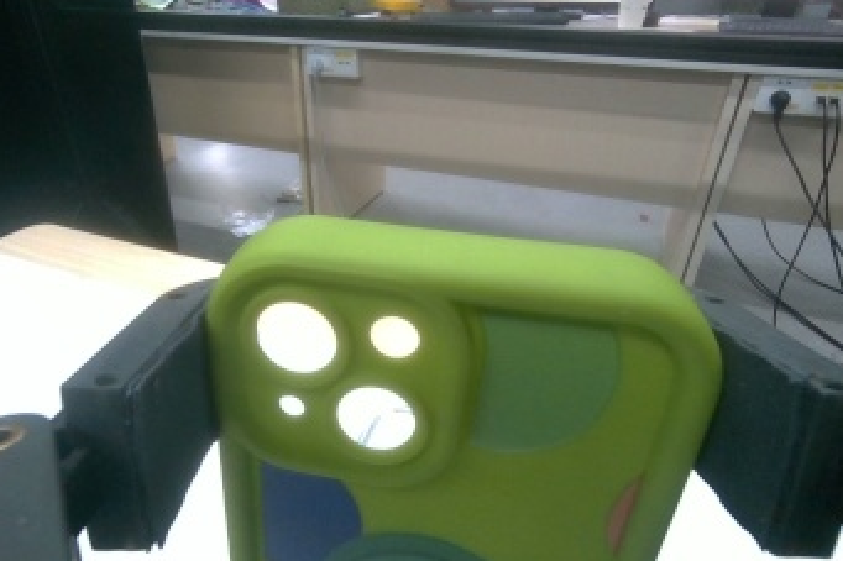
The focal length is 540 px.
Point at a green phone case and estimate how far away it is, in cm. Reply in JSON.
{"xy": [468, 376], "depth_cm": 8.0}
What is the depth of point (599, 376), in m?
0.079
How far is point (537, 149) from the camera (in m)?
1.526
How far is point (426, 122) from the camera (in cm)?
159.9
